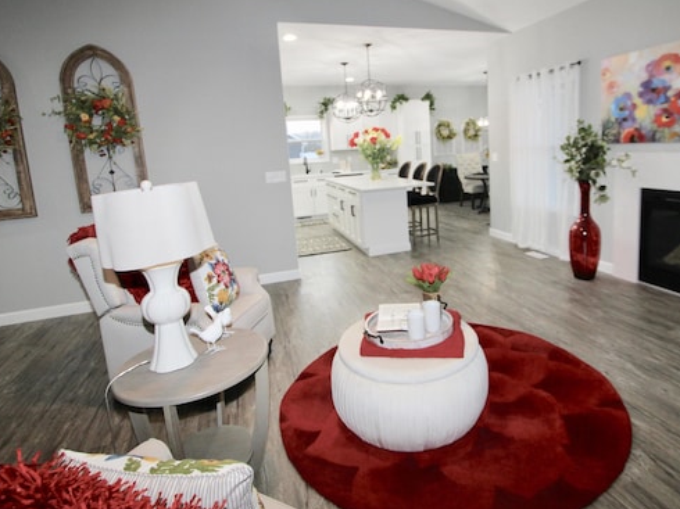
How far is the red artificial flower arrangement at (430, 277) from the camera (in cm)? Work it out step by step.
Opposite edges: (410, 274), (449, 274)
True size ≈ 21.1 cm
Apparent size = 449 − 410 = 39 px
Focal length ≈ 460 px
Distance = focal length × true size / apparent size = 460 × 21.1 / 39 = 248.9 cm
